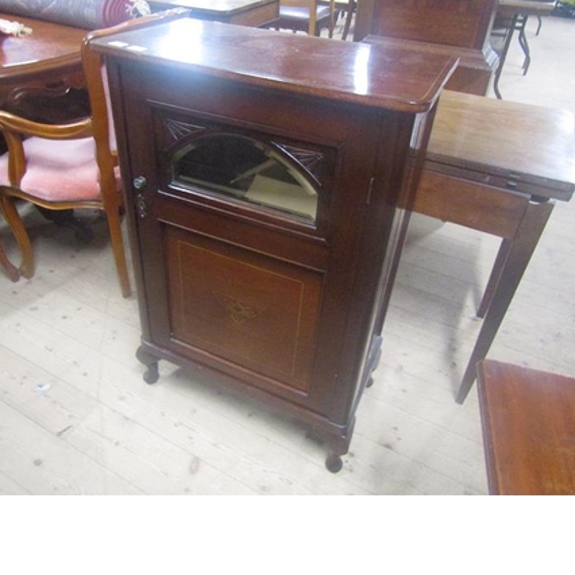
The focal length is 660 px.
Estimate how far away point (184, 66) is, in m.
1.251
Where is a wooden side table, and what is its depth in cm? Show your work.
Location: (498, 188)
Opposite edges: (460, 401), (501, 101)
Size in the image = √((501 - 460)² + (401 - 101)²) = 303 px
Physical size ≈ 71.7 cm
Depth = focal length · physical size / size in the image = 660 · 71.7 / 303 = 156.2 cm
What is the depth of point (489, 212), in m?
1.536
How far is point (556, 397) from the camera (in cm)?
114.3
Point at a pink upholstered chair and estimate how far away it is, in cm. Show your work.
Location: (68, 161)
Opposite edges: (24, 274), (122, 23)
Size in the image = √((122 - 24)² + (274 - 23)²) = 269 px
Physical size ≈ 83.3 cm
Depth = focal length · physical size / size in the image = 660 · 83.3 / 269 = 204.4 cm
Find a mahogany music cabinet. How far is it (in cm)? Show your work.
Location: (269, 201)
Opposite edges: (244, 27), (330, 469)
Size in the image = √((330 - 244)² + (469 - 27)²) = 450 px
Physical size ≈ 95.4 cm
Depth = focal length · physical size / size in the image = 660 · 95.4 / 450 = 139.9 cm
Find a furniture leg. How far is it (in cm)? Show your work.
Location: (508, 286)
Opposite edges: (459, 402), (543, 203)
Size in the image = √((543 - 459)² + (402 - 203)²) = 216 px
Physical size ≈ 51.4 cm
Depth = focal length · physical size / size in the image = 660 · 51.4 / 216 = 157.1 cm
